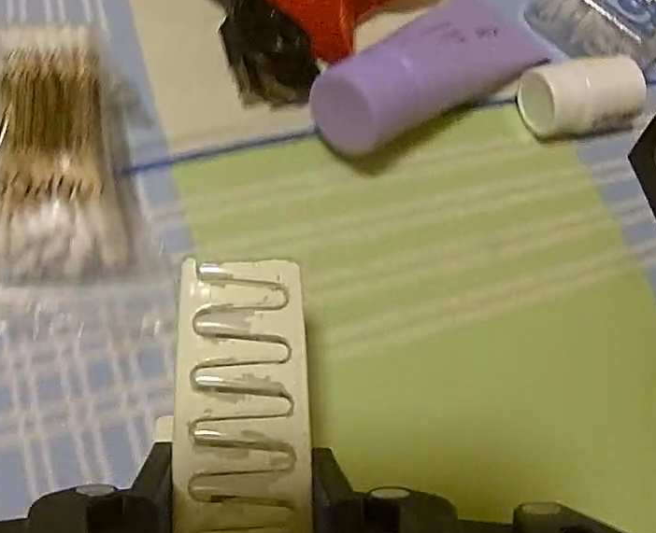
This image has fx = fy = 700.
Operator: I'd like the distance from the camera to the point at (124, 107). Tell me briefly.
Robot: Estimated at 22.1 cm.
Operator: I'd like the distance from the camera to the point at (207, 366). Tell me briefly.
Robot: Estimated at 14.1 cm.
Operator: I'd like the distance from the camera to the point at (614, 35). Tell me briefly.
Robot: Estimated at 25.6 cm.
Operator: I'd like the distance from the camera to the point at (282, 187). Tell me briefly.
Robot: Estimated at 21.9 cm.
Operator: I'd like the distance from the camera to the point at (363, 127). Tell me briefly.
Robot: Estimated at 21.1 cm.
